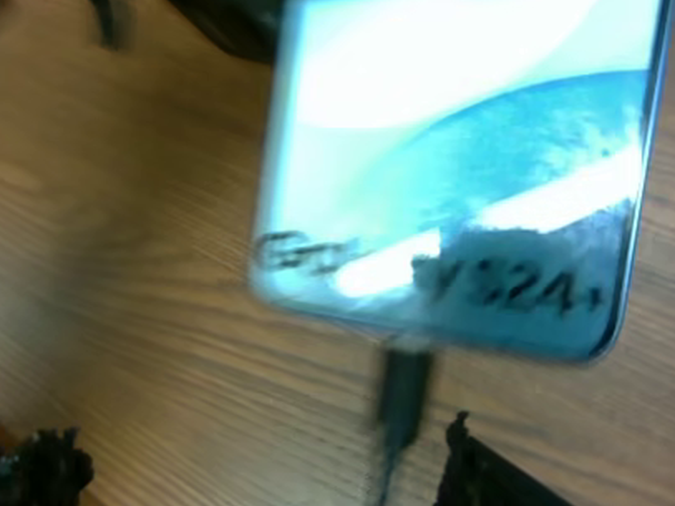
TCP lateral offset to the phone	0.042 meters to the right.
Wrist camera up/down from the gripper axis toward the phone	Up.
